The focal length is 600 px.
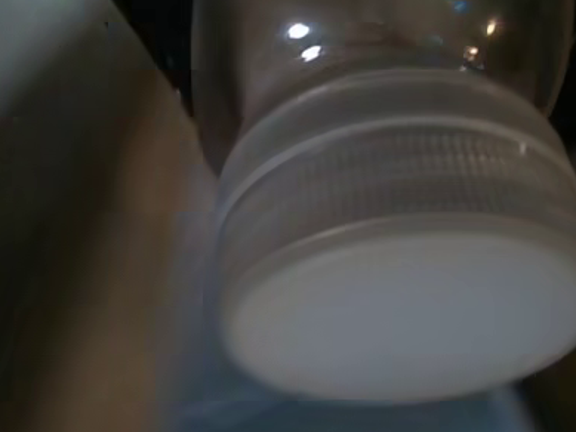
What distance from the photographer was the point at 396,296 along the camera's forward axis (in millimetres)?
57

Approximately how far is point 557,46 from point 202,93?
4.2 centimetres

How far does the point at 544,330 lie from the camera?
0.206ft

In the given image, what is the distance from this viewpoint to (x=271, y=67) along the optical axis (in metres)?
0.061

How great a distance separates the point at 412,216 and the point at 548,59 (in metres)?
0.032

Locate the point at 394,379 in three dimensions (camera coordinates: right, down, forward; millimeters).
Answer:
(12, 18, 69)

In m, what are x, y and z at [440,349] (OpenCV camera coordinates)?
(0.016, 0.014, 0.065)

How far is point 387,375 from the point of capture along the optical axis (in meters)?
0.068

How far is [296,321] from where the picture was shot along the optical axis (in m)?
0.059

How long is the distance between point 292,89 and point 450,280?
24mm

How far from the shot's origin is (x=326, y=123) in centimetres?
5.4

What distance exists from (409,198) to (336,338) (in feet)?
0.060

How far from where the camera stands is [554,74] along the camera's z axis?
6.9cm

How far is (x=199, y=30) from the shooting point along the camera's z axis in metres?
0.067
